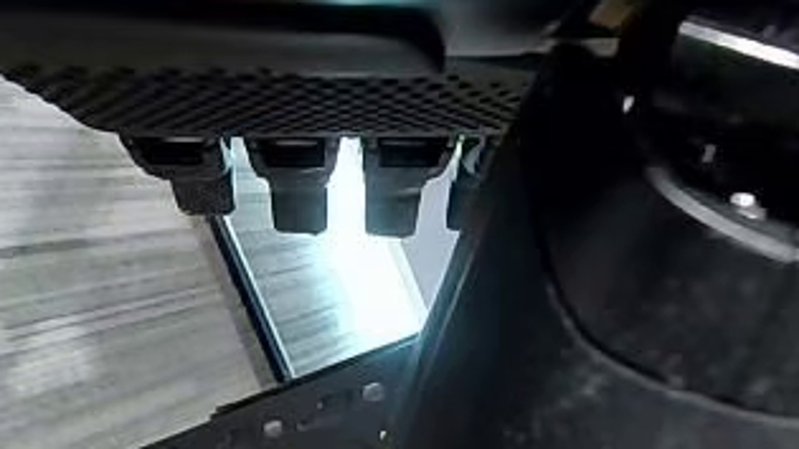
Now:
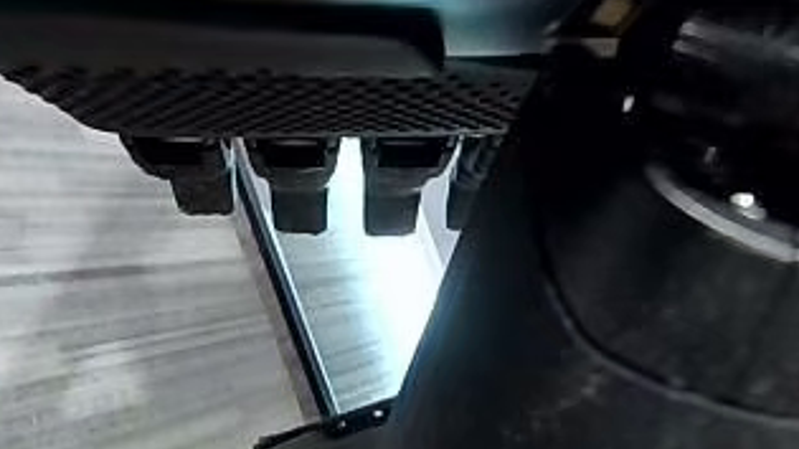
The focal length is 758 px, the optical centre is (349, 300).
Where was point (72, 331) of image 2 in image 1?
[17, 307]
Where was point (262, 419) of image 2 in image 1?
[218, 388]
